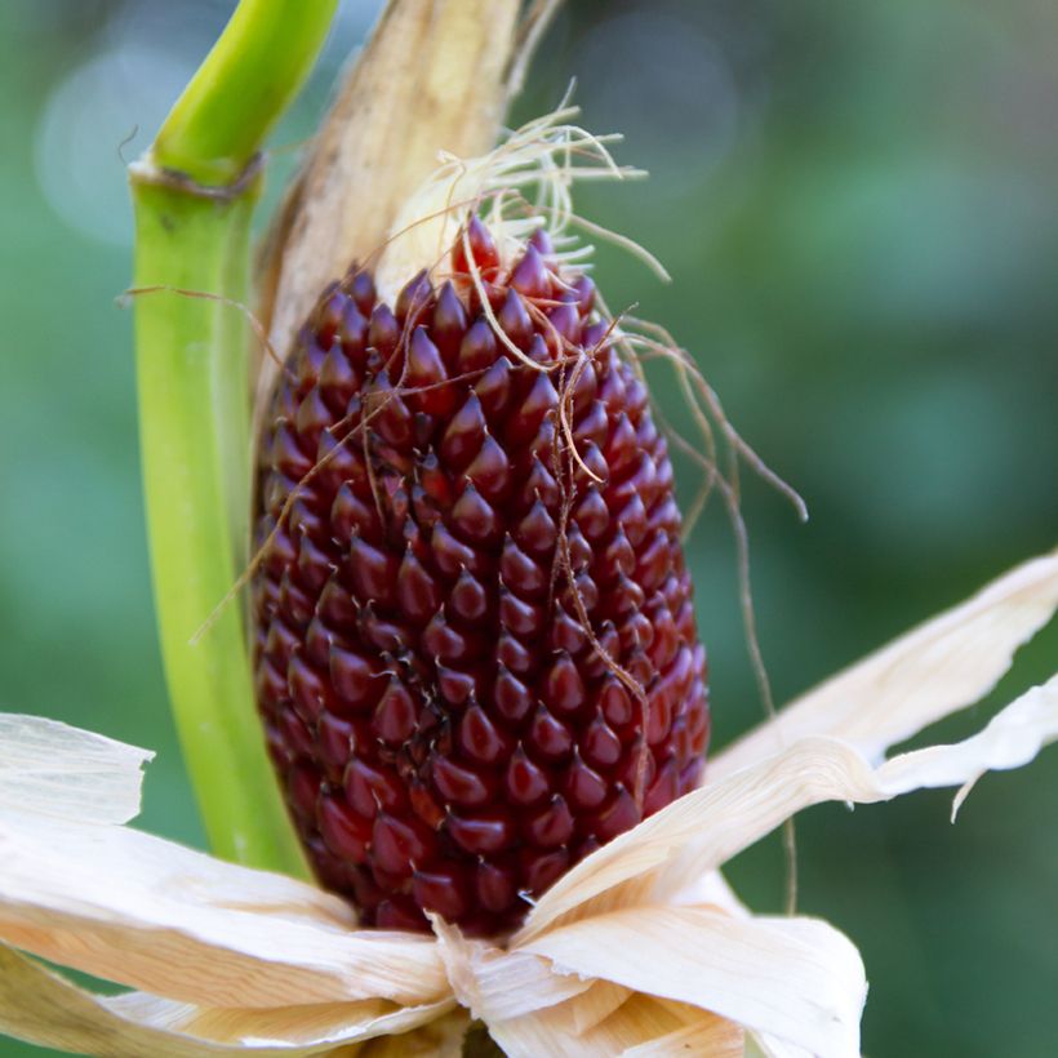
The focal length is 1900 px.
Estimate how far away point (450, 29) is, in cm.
16.1
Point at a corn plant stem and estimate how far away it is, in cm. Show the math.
Location: (200, 507)
Edge pixels: (169, 187), (231, 858)
Apparent size = √((231 - 169)² + (858 - 187)²) = 674 px
Physical size ≈ 5.6 cm
Distance from the camera = focal length · physical size / apparent size = 1900 · 5.6 / 674 = 15.8 cm
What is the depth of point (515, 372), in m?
0.15
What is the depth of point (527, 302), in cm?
14.9
